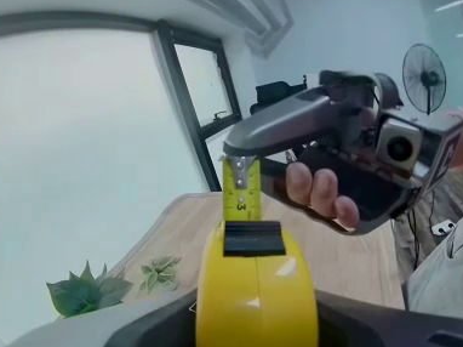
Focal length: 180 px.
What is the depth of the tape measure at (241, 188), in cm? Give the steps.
True span ≈ 2.3 cm
Edges: (223, 188), (259, 188)
Span in the image = 259 - 223 = 36 px
Depth = focal length · true span / span in the image = 180 · 2.3 / 36 = 11.5 cm
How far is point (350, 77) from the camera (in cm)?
12.0
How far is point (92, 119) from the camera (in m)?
0.69
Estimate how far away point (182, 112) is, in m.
1.20
